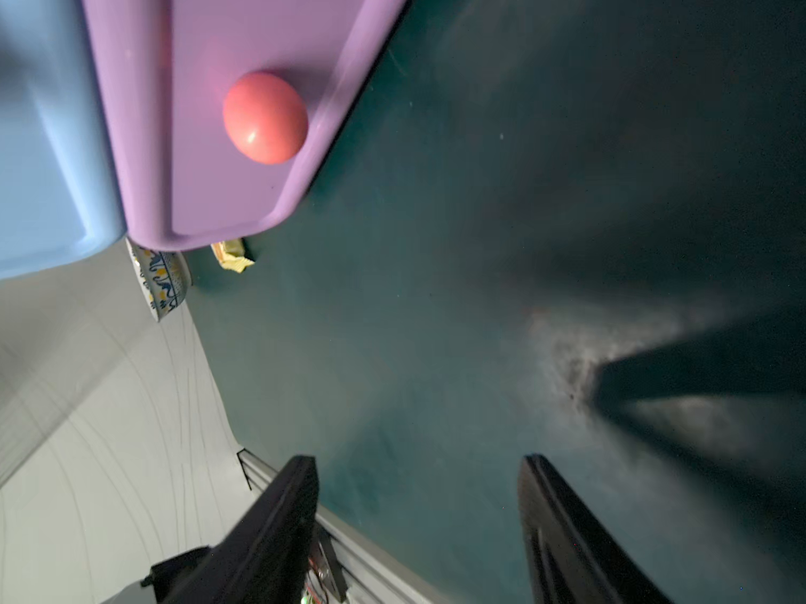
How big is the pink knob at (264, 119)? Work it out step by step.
Actual size ≈ 2.3 cm
Opposite edges: (239, 150), (292, 86)
Apparent size = √((292 − 239)² + (150 − 86)²) = 83 px
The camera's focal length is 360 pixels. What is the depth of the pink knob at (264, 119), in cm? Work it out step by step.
Depth = focal length × actual size ÷ apparent size = 360 × 2.3 ÷ 83 = 10.0 cm
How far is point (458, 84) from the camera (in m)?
0.103
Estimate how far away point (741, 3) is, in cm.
6.1
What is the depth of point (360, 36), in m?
0.110
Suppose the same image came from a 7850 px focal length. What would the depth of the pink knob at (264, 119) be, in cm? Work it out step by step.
Depth = focal length × actual size ÷ apparent size = 7850 × 2.3 ÷ 83 = 217.5 cm
